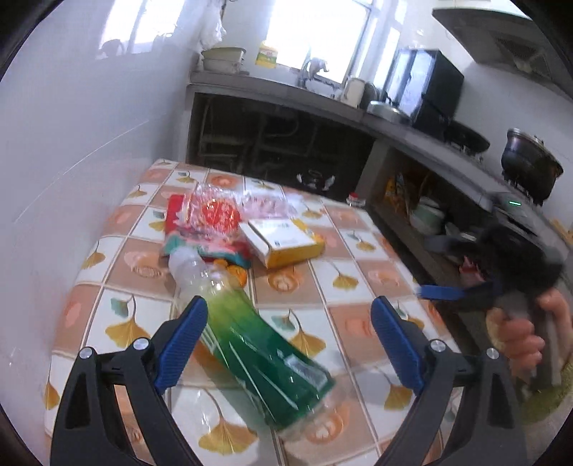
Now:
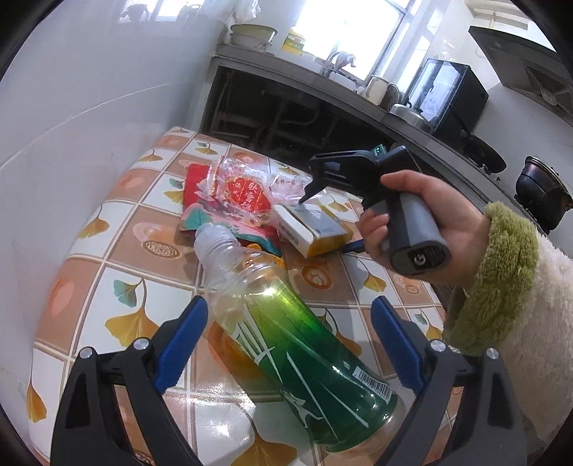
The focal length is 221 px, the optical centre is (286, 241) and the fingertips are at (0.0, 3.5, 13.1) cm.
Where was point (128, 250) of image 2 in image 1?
[121, 274]
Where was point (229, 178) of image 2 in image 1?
[203, 203]
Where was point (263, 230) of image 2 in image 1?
[233, 246]
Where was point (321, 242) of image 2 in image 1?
[281, 252]
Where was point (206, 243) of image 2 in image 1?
[176, 264]
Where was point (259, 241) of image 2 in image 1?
[227, 256]
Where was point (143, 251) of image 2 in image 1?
[132, 274]
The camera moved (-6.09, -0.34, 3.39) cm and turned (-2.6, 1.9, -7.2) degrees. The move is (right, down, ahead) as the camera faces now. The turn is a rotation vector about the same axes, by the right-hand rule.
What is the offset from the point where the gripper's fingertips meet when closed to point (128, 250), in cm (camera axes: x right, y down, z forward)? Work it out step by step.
Same point in image 1: (121, 274)
Lens distortion: too large to triangulate
Depth by eye ≈ 18.2 cm
Right of the camera ≈ -16.0 cm
Down from the camera ≈ 0.9 cm
From the fingertips = (right, down, depth) − fingertips = (-16.0, 0.9, 18.2) − (0.0, 3.5, 13.1) = (-16.0, -2.6, 5.1) cm
Would closing now pinch that exact spot? no
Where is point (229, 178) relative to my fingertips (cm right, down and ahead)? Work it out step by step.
Same point in image 1: (203, 203)
Lens distortion: too large to triangulate
Depth by eye ≈ 32.7 cm
Right of the camera ≈ -9.0 cm
Down from the camera ≈ -9.8 cm
From the fingertips = (right, down, depth) − fingertips = (-9.0, -9.8, 32.7) − (0.0, 3.5, 13.1) = (-9.0, -13.3, 19.6) cm
Would closing now pinch that exact spot? no
